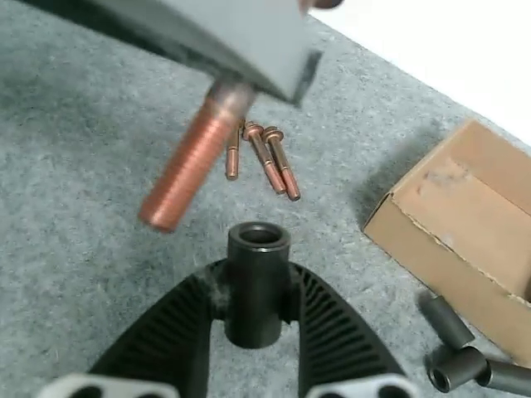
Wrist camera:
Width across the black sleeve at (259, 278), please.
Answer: Approximately 1.9 centimetres
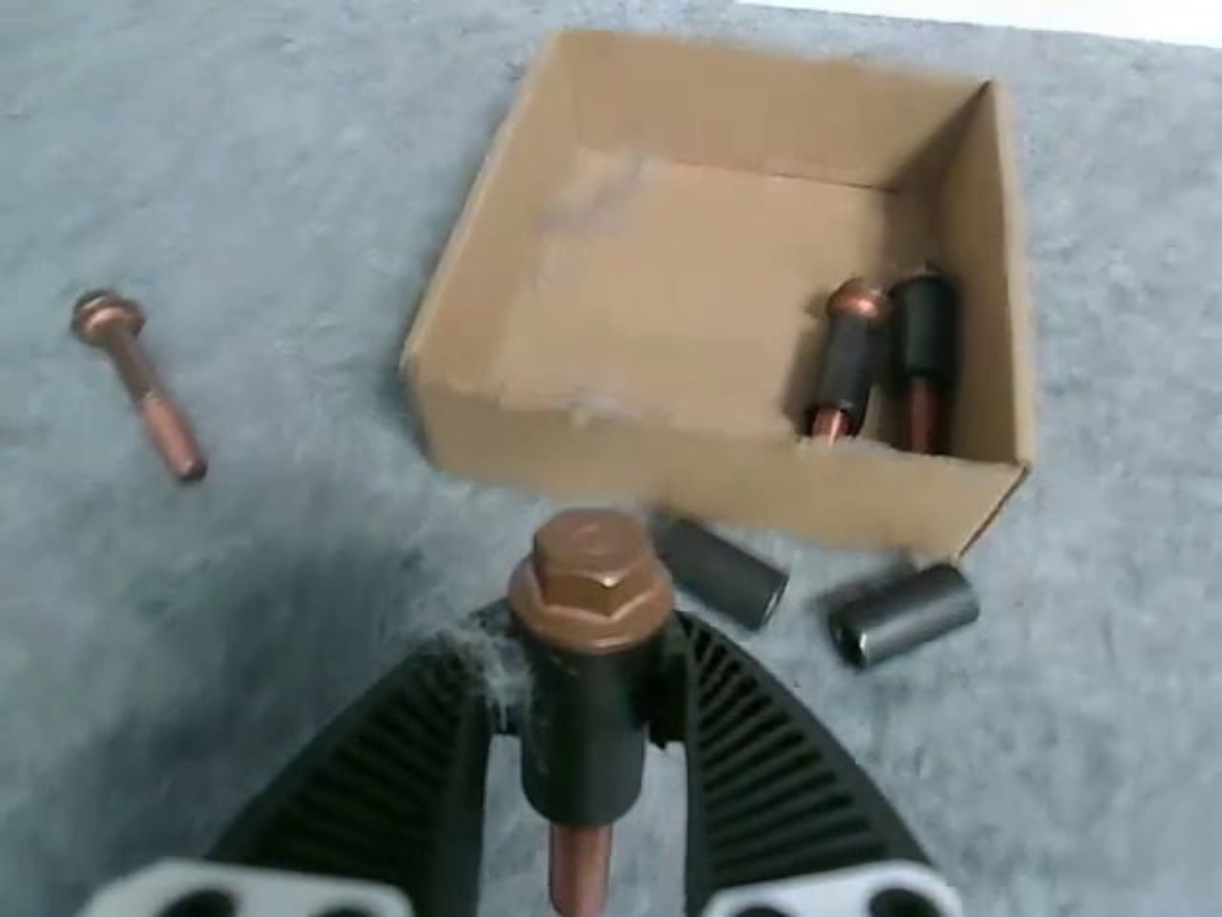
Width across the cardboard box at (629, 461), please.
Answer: Approximately 15.5 centimetres
